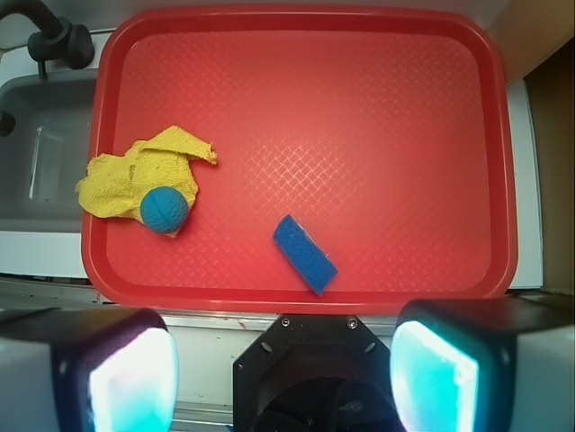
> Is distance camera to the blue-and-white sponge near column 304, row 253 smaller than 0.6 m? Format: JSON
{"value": true}
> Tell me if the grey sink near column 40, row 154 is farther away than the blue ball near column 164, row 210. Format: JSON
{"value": true}
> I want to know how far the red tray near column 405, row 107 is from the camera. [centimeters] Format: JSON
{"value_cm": 29.1}
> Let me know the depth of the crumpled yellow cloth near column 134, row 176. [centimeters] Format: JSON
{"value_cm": 27.1}
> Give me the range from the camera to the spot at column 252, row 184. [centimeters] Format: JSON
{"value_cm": 28.7}
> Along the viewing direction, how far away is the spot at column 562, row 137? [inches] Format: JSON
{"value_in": 10.1}
